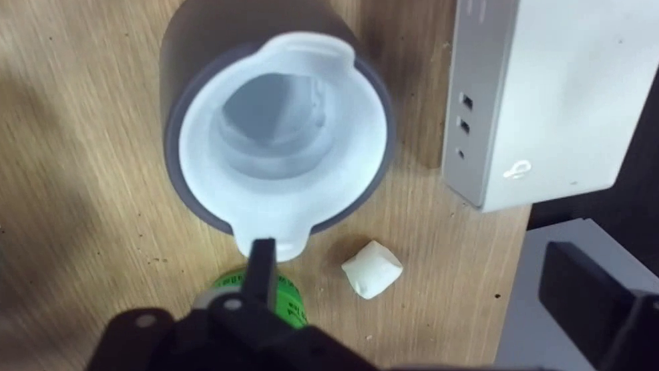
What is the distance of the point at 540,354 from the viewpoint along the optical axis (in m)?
1.214

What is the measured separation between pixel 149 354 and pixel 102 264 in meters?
0.219

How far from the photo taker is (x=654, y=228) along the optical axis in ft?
5.630

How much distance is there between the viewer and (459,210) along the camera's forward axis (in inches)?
13.08

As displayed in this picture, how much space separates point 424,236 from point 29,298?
253mm

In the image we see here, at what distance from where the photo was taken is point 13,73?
0.723 feet

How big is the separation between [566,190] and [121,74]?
23.2 centimetres

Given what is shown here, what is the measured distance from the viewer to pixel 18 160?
24.3 cm

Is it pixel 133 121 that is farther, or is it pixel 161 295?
pixel 161 295

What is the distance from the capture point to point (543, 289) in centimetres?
16.0

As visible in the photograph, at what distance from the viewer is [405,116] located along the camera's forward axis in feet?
0.920

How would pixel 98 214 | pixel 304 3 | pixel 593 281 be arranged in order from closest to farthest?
pixel 593 281 < pixel 304 3 < pixel 98 214

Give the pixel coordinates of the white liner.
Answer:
(284, 199)

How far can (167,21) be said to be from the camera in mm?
223

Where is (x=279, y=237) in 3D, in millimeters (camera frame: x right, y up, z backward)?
(-20, -21, -193)

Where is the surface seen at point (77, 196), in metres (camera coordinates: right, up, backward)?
(-0.135, -0.006, -0.261)

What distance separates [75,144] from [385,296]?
0.231 meters

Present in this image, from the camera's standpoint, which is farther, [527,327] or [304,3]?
[527,327]
